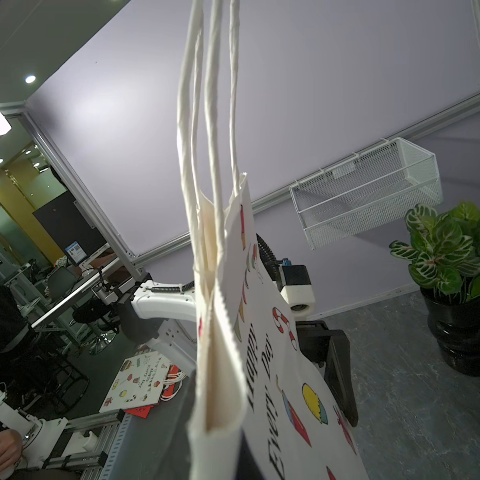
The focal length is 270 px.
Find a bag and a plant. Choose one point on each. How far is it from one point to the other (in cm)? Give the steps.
Bag: pixel (270, 427), depth ≈ 6.8 cm
Plant: pixel (462, 241), depth ≈ 42.5 cm
Offset in the image plane ≈ 39.4 cm
Depth offset = 42.5 − 6.8 = 35.7 cm
Distance = √(offset in the image plane² + depth offset²) = √(39.4² + 35.7²) = 53.2 cm
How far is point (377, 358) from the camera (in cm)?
63.8
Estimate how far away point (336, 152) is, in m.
0.666
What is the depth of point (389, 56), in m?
0.566
